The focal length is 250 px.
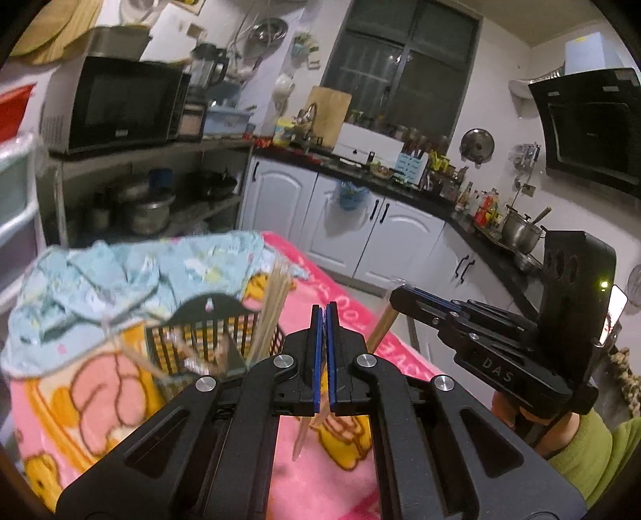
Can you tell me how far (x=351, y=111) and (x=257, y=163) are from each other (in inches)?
35.46

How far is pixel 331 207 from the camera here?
4.746ft

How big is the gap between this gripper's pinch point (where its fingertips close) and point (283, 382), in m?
0.061

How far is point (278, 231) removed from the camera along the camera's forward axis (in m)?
1.578

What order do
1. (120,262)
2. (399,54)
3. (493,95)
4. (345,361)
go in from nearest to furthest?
(345,361) → (120,262) → (493,95) → (399,54)

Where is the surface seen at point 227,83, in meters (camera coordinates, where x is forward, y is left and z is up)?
(1.061, 0.513, 0.954)

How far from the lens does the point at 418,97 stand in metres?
1.603

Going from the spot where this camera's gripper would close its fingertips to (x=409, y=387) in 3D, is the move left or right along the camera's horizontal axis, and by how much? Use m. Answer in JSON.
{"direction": "right", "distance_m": 0.027}

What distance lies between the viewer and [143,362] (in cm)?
18.0

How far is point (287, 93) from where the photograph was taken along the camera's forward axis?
1.499 meters

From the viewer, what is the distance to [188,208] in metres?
1.097

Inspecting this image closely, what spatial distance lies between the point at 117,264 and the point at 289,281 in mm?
381

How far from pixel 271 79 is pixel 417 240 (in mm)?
1476

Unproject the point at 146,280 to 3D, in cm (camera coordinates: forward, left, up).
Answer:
(38.3, 33.0, -4.9)

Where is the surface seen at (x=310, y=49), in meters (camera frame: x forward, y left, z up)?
(1.435, 0.076, 1.607)

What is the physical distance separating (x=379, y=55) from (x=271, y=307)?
2.232 m

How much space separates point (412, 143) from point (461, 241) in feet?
3.212

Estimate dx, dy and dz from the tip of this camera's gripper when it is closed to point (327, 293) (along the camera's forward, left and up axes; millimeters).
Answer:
(474, -19, -60)

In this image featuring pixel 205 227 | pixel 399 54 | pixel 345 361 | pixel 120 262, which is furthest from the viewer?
pixel 399 54

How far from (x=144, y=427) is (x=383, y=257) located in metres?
1.555

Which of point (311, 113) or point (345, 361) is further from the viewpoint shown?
point (311, 113)

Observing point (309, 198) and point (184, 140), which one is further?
point (309, 198)

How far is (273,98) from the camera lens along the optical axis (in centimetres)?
151.1

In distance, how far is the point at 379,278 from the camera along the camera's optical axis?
5.260 feet

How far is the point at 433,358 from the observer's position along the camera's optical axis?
102.1 centimetres

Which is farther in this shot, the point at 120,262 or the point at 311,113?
the point at 311,113

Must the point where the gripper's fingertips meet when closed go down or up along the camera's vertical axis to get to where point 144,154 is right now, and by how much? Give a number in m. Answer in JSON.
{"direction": "up", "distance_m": 0.348}
